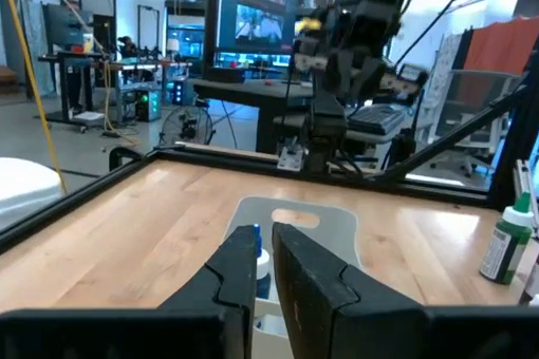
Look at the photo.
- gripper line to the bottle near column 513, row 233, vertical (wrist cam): down: 0.153 metres
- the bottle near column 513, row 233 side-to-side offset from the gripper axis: right: 0.330 metres
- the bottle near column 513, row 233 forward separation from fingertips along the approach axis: 0.264 metres
